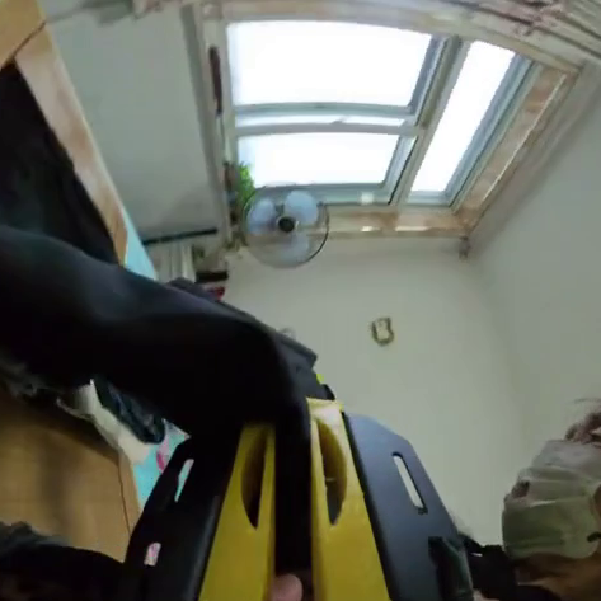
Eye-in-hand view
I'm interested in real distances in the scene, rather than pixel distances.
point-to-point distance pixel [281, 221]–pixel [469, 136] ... 1.75 m
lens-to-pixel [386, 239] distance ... 3.12 m
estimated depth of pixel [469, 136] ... 2.59 m
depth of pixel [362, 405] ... 2.36 m
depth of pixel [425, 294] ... 2.92 m
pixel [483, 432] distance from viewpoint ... 2.36 m
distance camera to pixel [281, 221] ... 2.05 m
